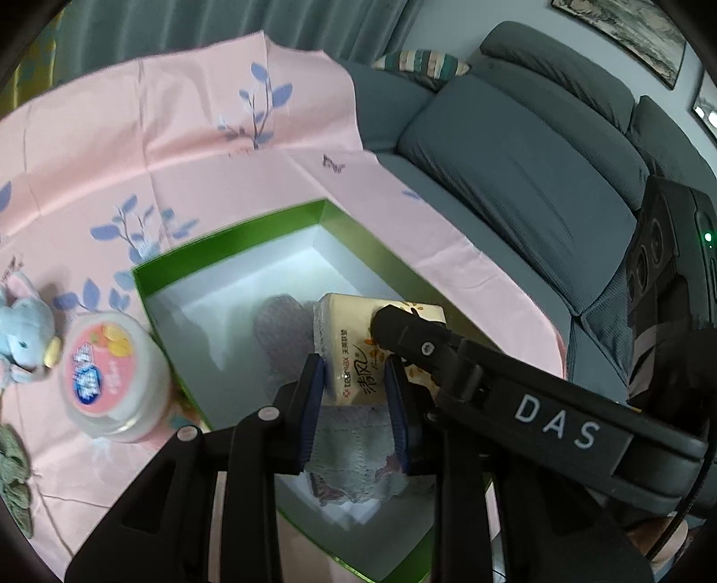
Operator: If you measured from the camera, how much farther would point (x=588, y=289) be than point (x=292, y=375)?
Robot: About 31.4 cm.
Operator: If you measured from the camera, how much farther would point (x=485, y=191) be than point (x=534, y=489)?
Robot: About 51.3 cm.
Operator: If you measured from the camera, how much farther would point (x=325, y=195) be than point (x=213, y=230)?
Robot: About 12.0 cm.
Operator: Give me the range from the camera to point (x=265, y=396).
Robot: About 19.1 cm.
Operator: Next, the distance between point (x=213, y=230) and point (x=485, y=191).
Robot: About 56.2 cm.
Operator: Next, the distance between point (x=534, y=489) and point (x=588, y=289).
Robot: About 67.2 cm.
Operator: What's the spatial distance between point (x=325, y=195) and point (x=265, y=396)?
Robot: About 30.6 cm.
